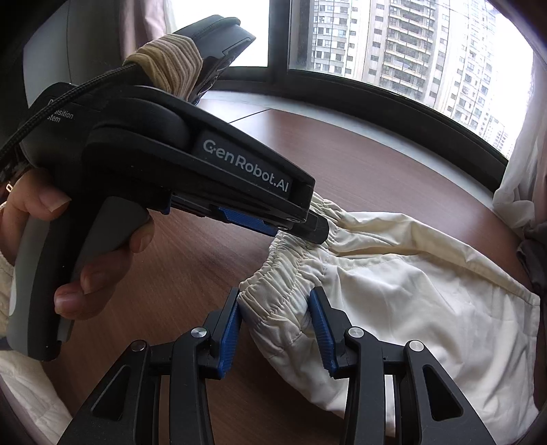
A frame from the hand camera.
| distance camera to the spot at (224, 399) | 10.5 cm. |
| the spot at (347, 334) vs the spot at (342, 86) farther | The spot at (342, 86). |
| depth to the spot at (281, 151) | 29.5 cm. |
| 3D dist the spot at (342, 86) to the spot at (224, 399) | 60.6 cm. |
